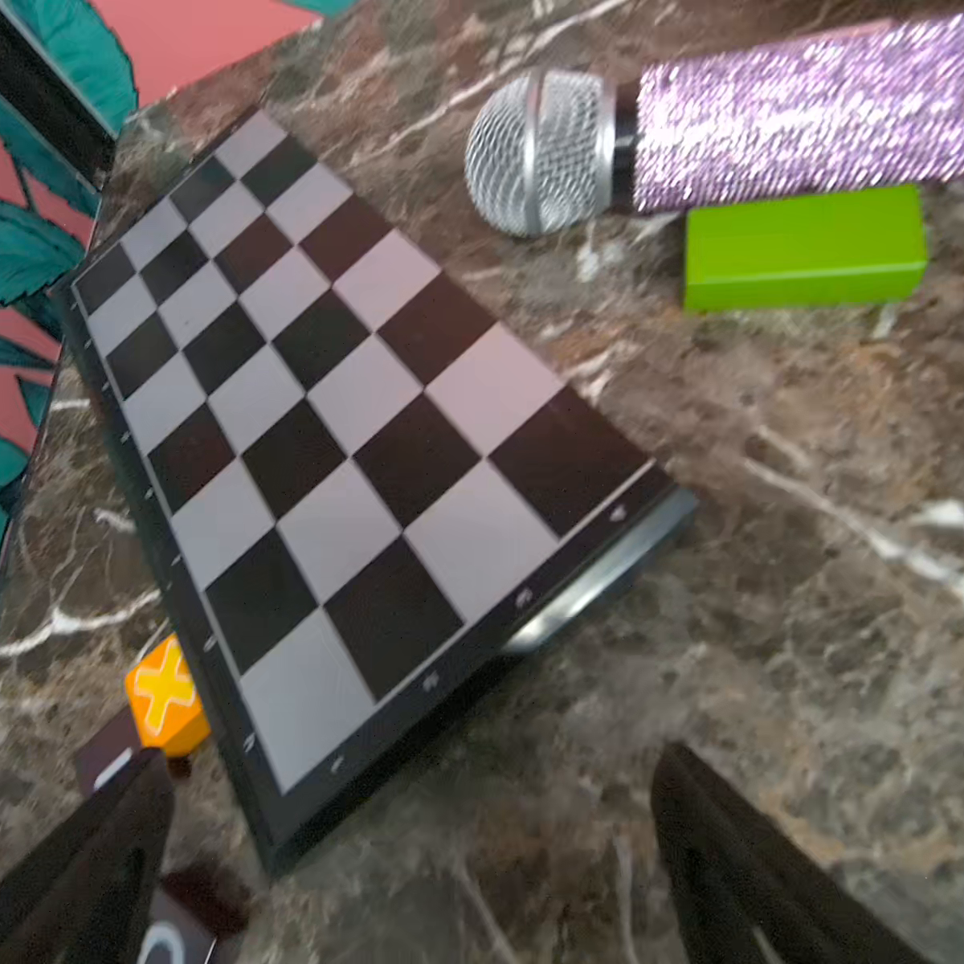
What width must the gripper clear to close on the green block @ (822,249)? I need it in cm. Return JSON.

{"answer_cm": 3.1}

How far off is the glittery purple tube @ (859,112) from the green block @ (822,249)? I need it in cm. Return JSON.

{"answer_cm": 3.5}

